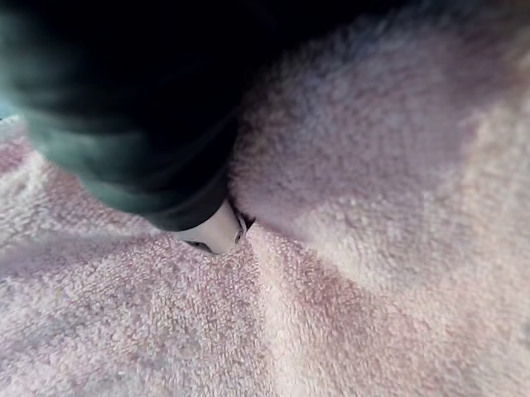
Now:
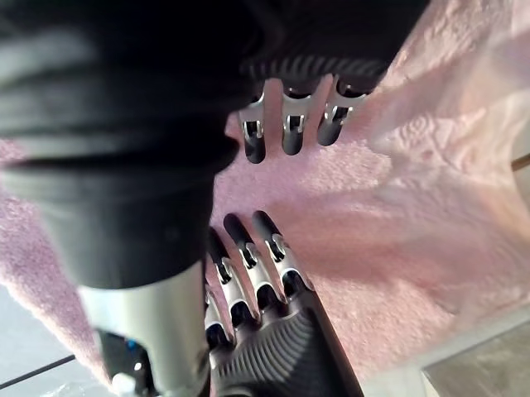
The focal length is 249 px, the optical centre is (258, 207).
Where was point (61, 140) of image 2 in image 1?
moved
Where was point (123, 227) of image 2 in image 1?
on the gripper
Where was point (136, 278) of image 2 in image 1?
on the gripper
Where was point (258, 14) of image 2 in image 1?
on the gripper
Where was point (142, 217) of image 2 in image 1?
on the gripper
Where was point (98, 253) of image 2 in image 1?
moved
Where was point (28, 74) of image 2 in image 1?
moved
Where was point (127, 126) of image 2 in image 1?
on the gripper
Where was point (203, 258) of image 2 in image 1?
on the gripper
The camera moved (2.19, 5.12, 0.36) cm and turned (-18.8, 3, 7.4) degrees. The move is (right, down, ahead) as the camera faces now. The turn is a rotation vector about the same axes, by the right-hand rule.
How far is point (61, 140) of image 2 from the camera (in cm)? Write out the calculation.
Same point in image 1: it moved, so can't triangulate
Depth by eye ≈ 4.4 cm
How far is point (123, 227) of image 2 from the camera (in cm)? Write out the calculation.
Same point in image 1: it moves with the camera, so can't triangulate
Depth by eye ≈ 5.5 cm
